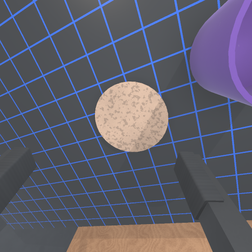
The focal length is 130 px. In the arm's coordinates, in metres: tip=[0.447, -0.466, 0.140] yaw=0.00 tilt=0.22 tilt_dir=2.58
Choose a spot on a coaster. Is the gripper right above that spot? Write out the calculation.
Coaster: pixel (131, 116)
Going straight down, the gripper lands at: (130, 112)
Gap right in the image ≈ 0.002 m
Gap up in the image ≈ -0.006 m
Image right, in the arm's axes = (cos(yaw), sin(yaw)) = (cos(0.00), sin(0.00)) = (1.000, 0.000)
Image up, in the arm's axes = (-sin(yaw), cos(yaw)) = (0.000, 1.000)
Move = gap right × image right + gap up × image up = 0.002 × (1.000, 0.000) + (-0.006) × (0.000, 1.000) = (0.002, -0.006) m
Goal = tip + move = (0.447, -0.466) + (0.002, -0.006) = (0.449, -0.472) m
Distance to move = √(0.002² + (-0.006)²) = 0.006 m
Lined up (within 0.02 m)? 0.006 < 0.02, so yes
